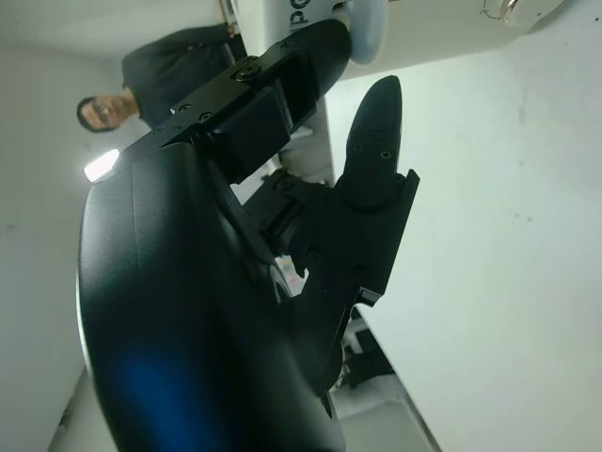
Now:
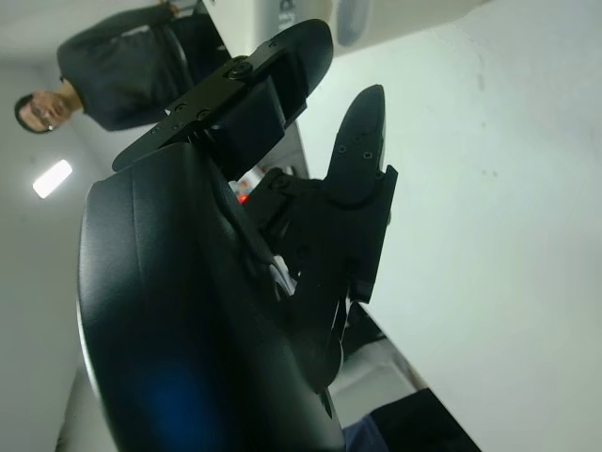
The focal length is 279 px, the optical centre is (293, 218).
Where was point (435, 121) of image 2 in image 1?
[468, 153]
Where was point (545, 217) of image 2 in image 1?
[582, 275]
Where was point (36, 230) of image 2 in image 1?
[80, 211]
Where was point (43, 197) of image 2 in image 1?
[92, 181]
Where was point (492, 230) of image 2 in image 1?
[521, 279]
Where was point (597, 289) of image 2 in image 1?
out of view
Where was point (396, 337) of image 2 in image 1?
[406, 376]
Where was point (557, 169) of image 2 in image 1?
[600, 222]
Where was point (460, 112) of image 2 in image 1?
[496, 146]
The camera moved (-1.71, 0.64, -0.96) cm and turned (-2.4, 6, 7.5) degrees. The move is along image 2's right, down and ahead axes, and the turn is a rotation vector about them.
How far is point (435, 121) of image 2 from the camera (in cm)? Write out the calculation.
In image 1: (468, 153)
Lens distortion: small
Corrected for the turn = (468, 153) rotated by (2.4, -6, -7.5) degrees = (421, 125)
Parallax in x = 421 − 435 = -14 px
Pixels from centre = 421 − 293 = 128 px
Depth = (focal length × move right − pixels from centre × move ahead) ÷ parallax = (279 × (-1.71) − 128 × (-0.96)) ÷ (-14) = (-477.09 − (-122.88)) ÷ (-14) = -354.21 ÷ (-14) = 25.3 cm
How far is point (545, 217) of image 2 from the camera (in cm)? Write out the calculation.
In image 1: (582, 275)
Lens distortion: too large to triangulate
Estimated depth ≈ 21.0 cm
